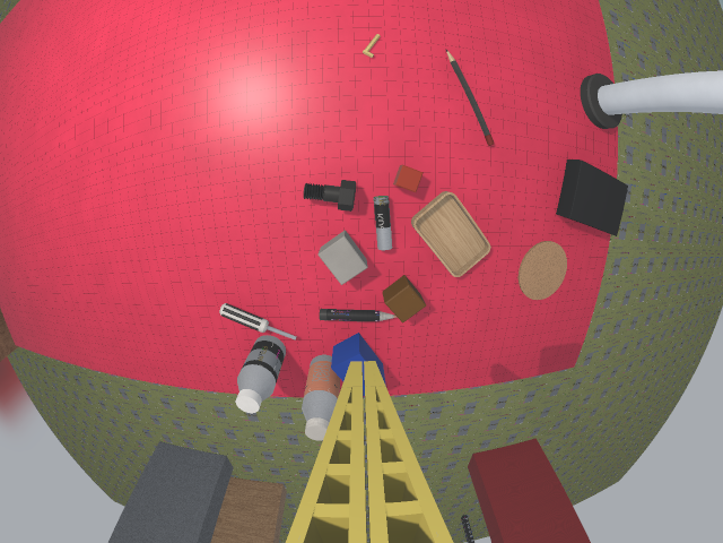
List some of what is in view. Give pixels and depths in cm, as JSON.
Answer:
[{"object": "bolt", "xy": [333, 194], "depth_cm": 32.0}, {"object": "block", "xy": [342, 257], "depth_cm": 33.4}, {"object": "marker", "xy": [354, 315], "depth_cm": 38.4}, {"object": "tray", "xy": [451, 233], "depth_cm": 36.2}, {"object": "cube", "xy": [403, 299], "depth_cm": 35.3}, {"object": "bottle", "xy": [320, 396], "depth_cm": 33.8}]

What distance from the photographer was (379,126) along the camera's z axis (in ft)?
1.042

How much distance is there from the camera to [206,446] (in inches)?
65.77

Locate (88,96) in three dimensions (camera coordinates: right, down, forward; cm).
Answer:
(-45.3, -29.0, 26.3)

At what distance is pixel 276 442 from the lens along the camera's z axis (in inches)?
63.96

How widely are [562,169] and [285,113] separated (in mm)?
387

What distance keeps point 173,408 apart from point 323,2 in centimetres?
219.2

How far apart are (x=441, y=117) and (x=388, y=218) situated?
146 millimetres

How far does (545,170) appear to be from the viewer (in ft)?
1.100

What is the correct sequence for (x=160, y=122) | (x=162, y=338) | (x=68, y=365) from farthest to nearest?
(x=68, y=365) → (x=162, y=338) → (x=160, y=122)

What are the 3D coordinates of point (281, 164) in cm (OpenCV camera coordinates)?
(-9.7, -13.1, 33.0)

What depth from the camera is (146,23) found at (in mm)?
235

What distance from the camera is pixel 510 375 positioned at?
1.489 ft

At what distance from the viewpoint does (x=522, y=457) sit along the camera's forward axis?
1604mm

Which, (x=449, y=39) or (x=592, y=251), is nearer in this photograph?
(x=449, y=39)

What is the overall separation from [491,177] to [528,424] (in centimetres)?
209.5

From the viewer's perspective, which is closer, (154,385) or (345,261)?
(345,261)

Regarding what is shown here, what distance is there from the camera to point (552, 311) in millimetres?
413
